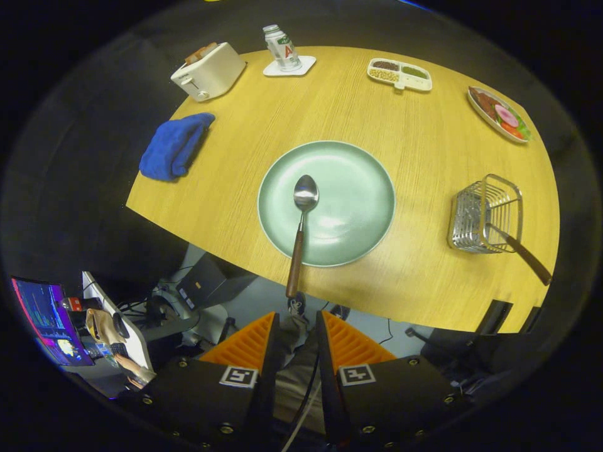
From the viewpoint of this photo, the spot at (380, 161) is 31 cm away.
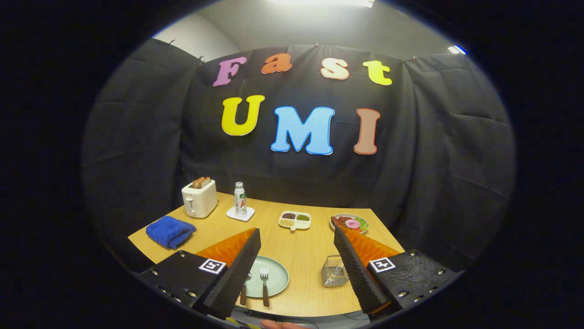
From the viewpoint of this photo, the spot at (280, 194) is 92 cm away.
